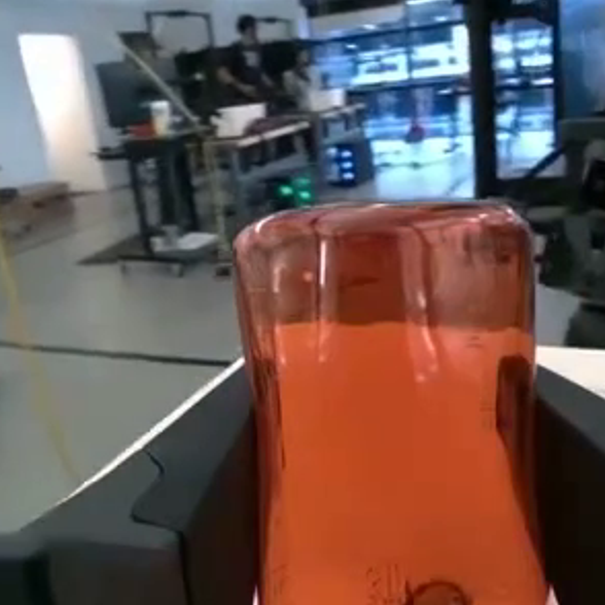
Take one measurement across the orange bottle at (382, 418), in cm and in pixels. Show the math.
True span ≈ 3.4 cm
Opposite edges: (259, 424), (522, 413)
Span in the image = √((522 - 259)² + (424 - 413)²) = 263 px
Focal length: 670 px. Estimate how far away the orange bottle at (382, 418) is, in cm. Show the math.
Distance = focal length · true span / span in the image = 670 · 3.4 / 263 = 8.7 cm
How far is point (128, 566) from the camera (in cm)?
4.9
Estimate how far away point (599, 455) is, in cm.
7.4
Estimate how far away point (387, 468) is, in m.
0.08
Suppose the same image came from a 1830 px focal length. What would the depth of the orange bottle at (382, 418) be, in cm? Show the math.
Distance = focal length · true span / span in the image = 1830 · 3.4 / 263 = 23.7 cm
